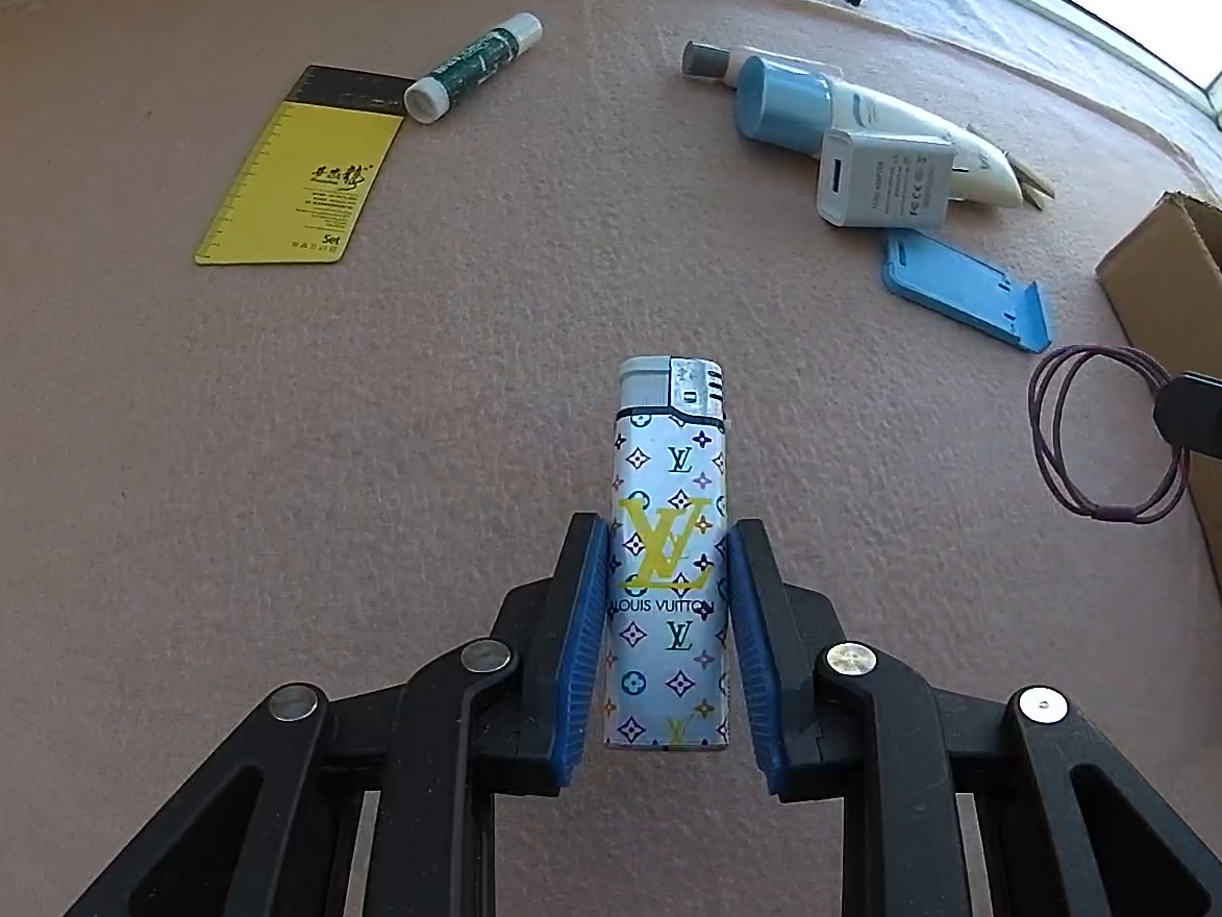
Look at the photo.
(1) What depth would a depth sensor at the camera report for the white patterned lighter?
Solution: 0.117 m.
(2) What depth would a depth sensor at the camera report for the cardboard box?
Solution: 0.223 m.
(3) What depth would a depth sensor at the camera report for the pink felt table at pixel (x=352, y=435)?
Solution: 0.147 m.
(4) Width of the white patterned lighter please.
Solution: 0.021 m.
